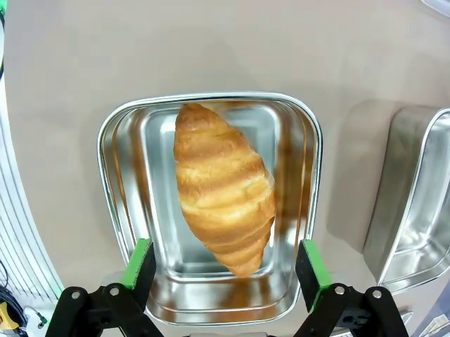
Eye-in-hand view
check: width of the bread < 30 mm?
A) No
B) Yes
A
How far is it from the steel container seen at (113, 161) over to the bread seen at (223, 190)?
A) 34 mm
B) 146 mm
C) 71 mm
C
